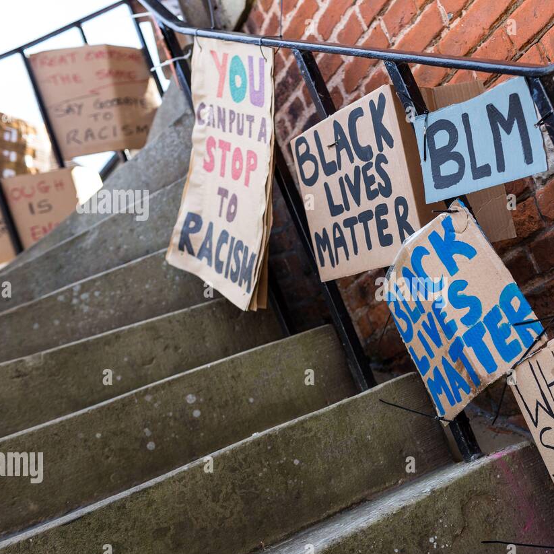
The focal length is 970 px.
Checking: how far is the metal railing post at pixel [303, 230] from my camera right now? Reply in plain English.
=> The distance from the camera to the metal railing post at pixel [303, 230] is 2.20 meters.
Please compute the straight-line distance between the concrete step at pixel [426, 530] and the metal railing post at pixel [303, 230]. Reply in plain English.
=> The vector from the concrete step at pixel [426, 530] to the metal railing post at pixel [303, 230] has a length of 0.80 meters.
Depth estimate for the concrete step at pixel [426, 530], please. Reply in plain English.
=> The estimated depth of the concrete step at pixel [426, 530] from the camera is 1.72 meters.
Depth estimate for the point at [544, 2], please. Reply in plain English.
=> Along the camera's viewing axis, the point at [544, 2] is 1.83 meters out.
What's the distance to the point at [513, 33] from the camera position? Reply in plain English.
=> The camera is separated from the point at [513, 33] by 1.90 meters.
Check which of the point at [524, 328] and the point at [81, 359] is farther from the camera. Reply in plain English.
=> In terms of distance to the camera, between the point at [524, 328] and the point at [81, 359] the larger belongs to the point at [81, 359].
